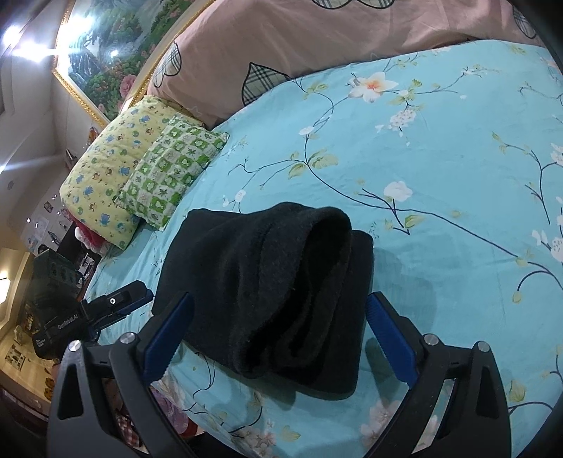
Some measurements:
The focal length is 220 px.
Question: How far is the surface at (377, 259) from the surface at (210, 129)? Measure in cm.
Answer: 73.3

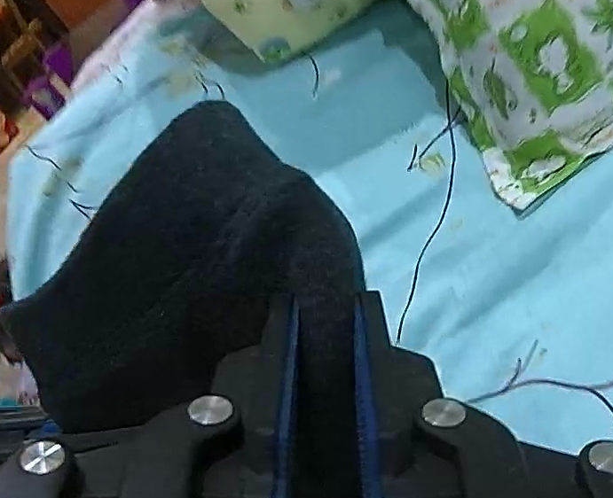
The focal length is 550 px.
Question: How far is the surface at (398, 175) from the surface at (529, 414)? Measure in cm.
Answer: 15.3

